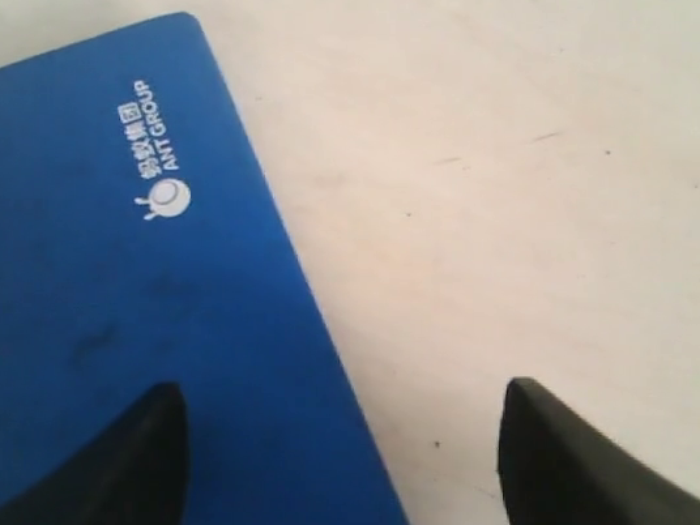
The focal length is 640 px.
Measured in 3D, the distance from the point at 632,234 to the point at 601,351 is 1.3 in.
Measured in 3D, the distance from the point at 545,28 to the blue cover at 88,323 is 5.7 in.
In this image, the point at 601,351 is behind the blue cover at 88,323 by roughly 1.2 in.
